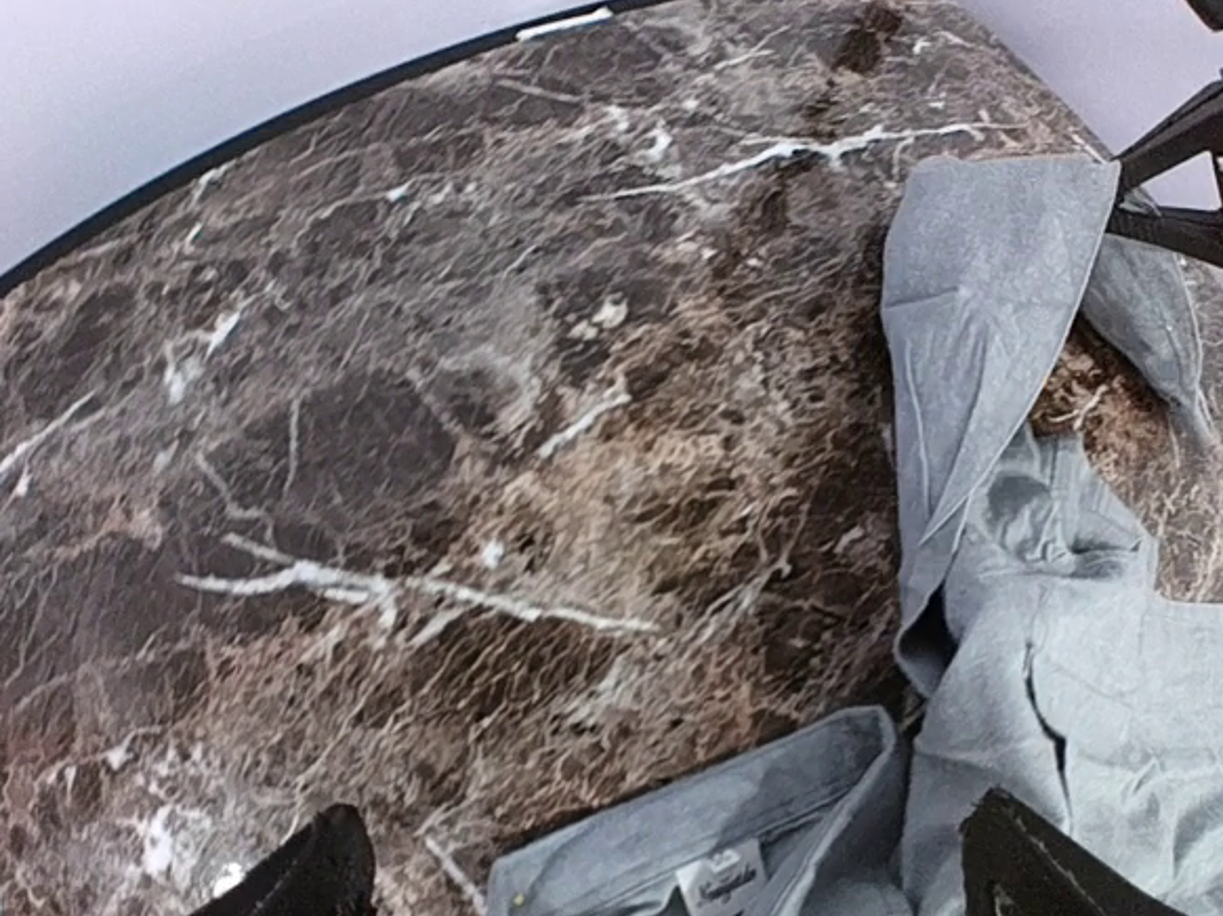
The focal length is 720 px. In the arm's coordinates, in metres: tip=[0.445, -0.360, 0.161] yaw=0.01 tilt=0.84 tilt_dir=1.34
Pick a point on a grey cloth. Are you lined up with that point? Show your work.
Grey cloth: at (585, 898)
Where the gripper would land if lowered straight down: (561, 790)
Gap right in the picture ≈ 0.006 m
Gap up in the picture ≈ -0.035 m
Picture right, in the arm's axes = (cos(yaw), sin(yaw)) = (cos(0.01), sin(0.01)) = (1.000, 0.010)
Picture up, in the arm's axes = (-sin(yaw), cos(yaw)) = (-0.010, 1.000)
Move = gap right × picture right + gap up × picture up = 0.006 × (1.000, 0.010) + (-0.035) × (-0.010, 1.000) = (0.006, -0.035) m
Goal = tip + move = (0.445, -0.360) + (0.006, -0.035) = (0.451, -0.395) m
Length of the move = √(0.006² + (-0.035)²) = 0.036 m
Lined up (within 0.02 m)? 0.036 ≥ 0.02, so no
